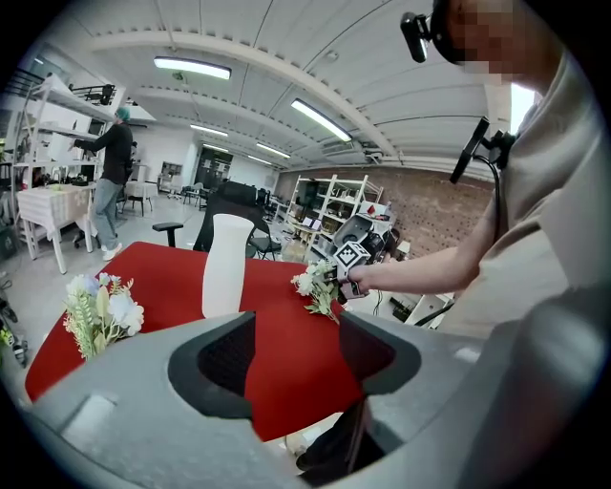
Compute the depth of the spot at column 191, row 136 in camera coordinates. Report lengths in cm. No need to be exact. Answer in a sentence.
The estimated depth of the spot at column 191, row 136 from the camera is 393 cm.
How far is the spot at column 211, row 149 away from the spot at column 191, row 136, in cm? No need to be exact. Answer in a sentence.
A string stretched from the spot at column 211, row 149 to the spot at column 191, row 136 would measure 98 cm.
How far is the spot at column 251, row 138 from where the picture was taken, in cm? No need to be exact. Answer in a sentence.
The spot at column 251, row 138 sits 440 cm from the camera.
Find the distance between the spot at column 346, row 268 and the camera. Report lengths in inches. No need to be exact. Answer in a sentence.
Measured from the camera, the spot at column 346, row 268 is 16 in away.
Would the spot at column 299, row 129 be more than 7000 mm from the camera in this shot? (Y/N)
N
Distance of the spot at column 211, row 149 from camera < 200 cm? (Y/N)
N
